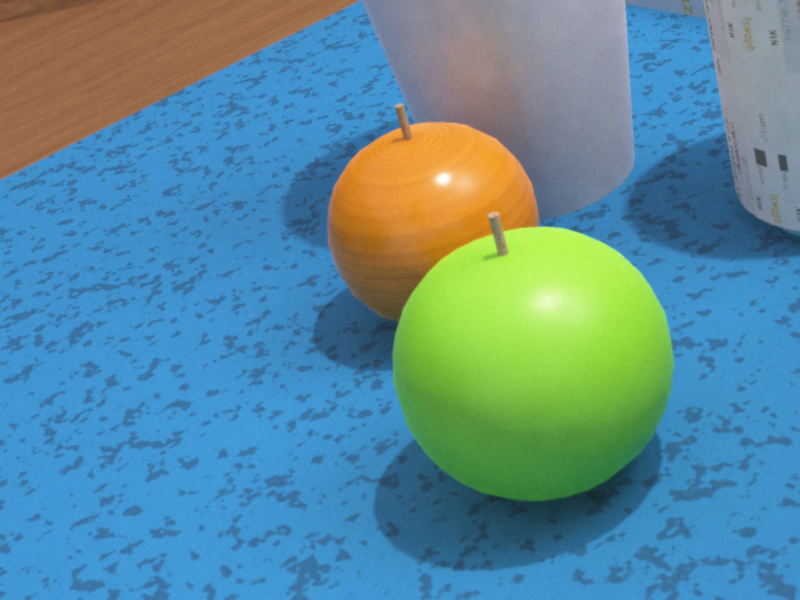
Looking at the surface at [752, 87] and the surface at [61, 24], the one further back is the surface at [61, 24].
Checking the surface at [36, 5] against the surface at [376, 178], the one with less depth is the surface at [376, 178].
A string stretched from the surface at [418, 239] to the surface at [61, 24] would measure 277 cm.
